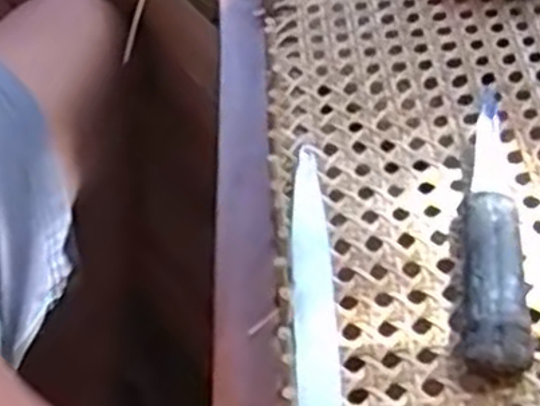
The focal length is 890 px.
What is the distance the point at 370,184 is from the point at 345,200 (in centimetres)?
1.5

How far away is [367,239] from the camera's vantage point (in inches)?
15.37

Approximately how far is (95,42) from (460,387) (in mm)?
463

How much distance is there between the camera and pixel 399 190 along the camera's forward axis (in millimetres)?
407

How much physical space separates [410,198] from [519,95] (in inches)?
3.73

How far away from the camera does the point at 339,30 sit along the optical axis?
19.53 inches

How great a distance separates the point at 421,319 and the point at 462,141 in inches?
4.22

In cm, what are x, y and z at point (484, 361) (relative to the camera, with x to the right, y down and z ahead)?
(8.0, 5.9, 32.6)

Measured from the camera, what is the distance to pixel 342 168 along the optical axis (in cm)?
41.8

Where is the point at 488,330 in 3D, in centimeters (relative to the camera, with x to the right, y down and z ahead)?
(8.3, 4.8, 33.1)

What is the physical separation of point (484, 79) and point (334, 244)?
5.34 inches

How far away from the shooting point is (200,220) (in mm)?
775

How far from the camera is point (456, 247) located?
1.242ft

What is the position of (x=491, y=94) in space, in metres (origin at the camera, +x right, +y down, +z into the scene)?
(0.114, -0.056, 0.447)

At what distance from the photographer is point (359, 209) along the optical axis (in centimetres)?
40.1

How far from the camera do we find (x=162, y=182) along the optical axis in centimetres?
77.4

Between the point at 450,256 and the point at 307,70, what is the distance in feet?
0.484

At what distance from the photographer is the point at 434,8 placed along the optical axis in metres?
0.505
